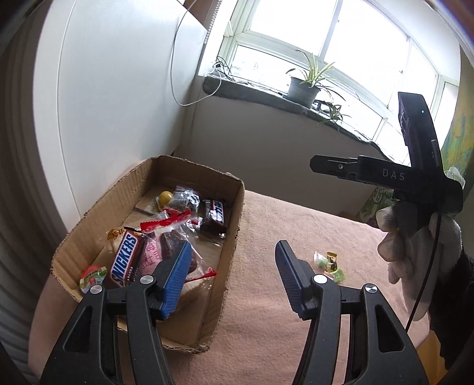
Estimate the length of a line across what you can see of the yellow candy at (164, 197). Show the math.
Real size ≈ 2.9 cm
Edges: (158, 206), (169, 191)
Size in pixels = sqrt((169 - 158)^2 + (206 - 191)^2) = 19 px
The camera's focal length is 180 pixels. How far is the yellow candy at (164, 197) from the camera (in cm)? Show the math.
Depth = focal length * real size / size in pixels = 180 * 2.9 / 19 = 27.5 cm
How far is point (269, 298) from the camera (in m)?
0.215
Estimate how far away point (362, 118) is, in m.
1.291
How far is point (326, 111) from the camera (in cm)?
110.0
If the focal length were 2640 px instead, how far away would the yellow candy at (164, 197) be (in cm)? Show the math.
Depth = focal length * real size / size in pixels = 2640 * 2.9 / 19 = 402.9 cm
